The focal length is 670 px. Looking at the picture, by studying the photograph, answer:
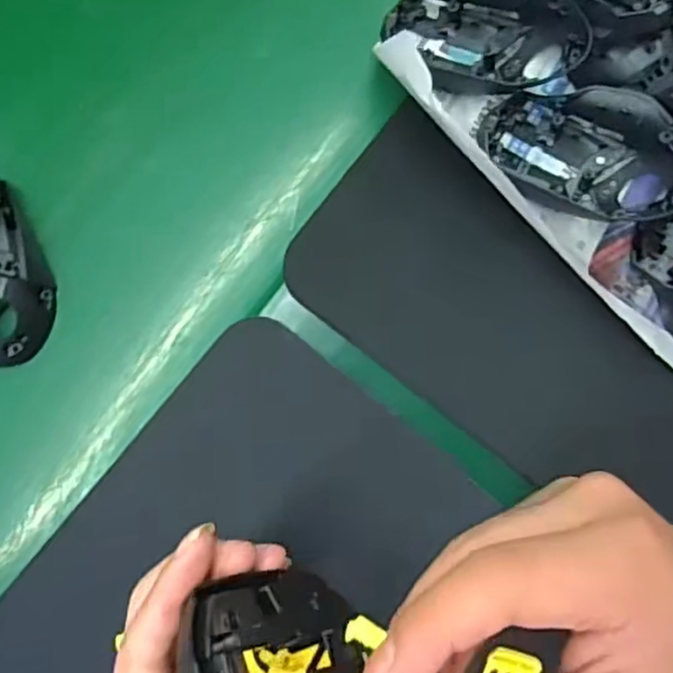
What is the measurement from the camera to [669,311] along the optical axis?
1.285 feet

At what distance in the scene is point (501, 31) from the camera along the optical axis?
0.395 m

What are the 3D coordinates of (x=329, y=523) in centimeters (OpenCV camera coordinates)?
(-0.4, 9.8, 38.3)

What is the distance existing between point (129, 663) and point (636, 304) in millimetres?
316

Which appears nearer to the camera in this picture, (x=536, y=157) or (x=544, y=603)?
(x=544, y=603)

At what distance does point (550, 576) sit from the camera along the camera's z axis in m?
0.192

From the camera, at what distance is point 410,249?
375 millimetres

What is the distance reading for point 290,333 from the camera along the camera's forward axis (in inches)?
15.47

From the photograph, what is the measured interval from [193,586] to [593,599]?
12.5 centimetres

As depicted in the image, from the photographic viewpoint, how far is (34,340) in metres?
0.393

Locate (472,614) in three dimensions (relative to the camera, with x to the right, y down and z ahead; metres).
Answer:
(0.036, 0.072, 0.192)

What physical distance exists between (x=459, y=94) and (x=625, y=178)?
0.111m

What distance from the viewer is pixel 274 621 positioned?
24.3 centimetres

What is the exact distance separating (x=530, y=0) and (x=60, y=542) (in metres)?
0.405

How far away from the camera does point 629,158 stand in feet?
1.276

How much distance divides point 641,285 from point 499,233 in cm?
9.5

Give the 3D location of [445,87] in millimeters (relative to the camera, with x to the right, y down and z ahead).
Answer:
(67, -155, 397)

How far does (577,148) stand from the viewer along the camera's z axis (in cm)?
39.5

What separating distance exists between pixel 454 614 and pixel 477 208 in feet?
0.756

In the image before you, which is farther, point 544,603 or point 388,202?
point 388,202
